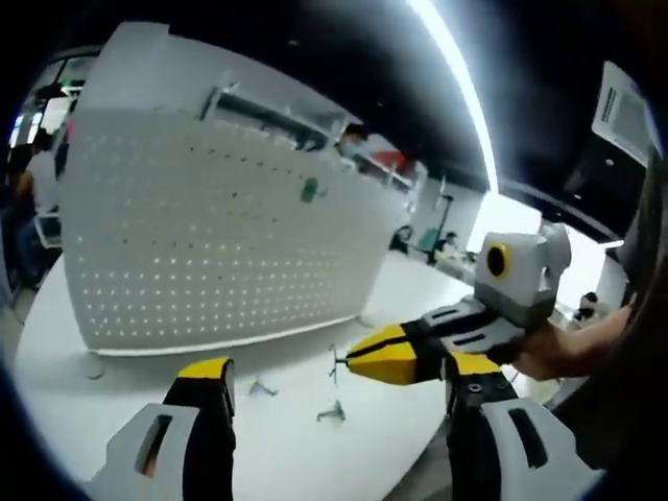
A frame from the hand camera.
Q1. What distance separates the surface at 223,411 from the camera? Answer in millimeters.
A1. Approximately 61 mm

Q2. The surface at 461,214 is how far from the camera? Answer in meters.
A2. Approximately 4.457 m

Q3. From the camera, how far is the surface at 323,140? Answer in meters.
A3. Approximately 2.833 m

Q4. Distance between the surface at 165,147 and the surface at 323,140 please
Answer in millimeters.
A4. Approximately 3034 mm

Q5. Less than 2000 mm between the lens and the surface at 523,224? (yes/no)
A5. No

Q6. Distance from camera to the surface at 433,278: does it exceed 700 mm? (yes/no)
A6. Yes

